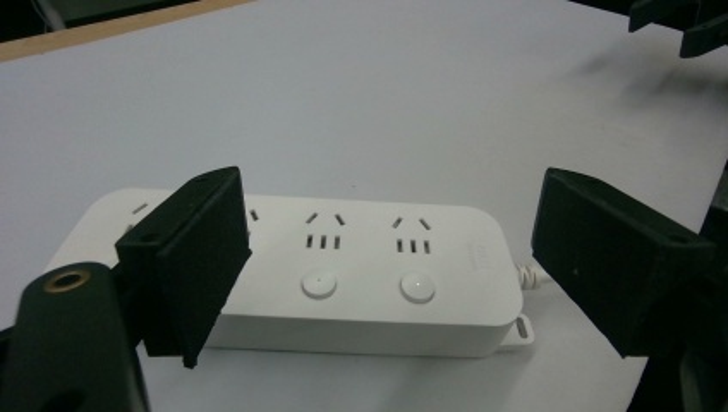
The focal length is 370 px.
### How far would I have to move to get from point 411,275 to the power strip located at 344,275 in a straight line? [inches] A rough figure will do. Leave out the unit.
1

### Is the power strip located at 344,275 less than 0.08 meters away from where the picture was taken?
No

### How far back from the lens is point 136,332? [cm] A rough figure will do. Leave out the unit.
7

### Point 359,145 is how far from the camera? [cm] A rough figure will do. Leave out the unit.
28

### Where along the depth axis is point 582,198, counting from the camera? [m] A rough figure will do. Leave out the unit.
0.08

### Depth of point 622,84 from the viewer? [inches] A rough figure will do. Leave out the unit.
15

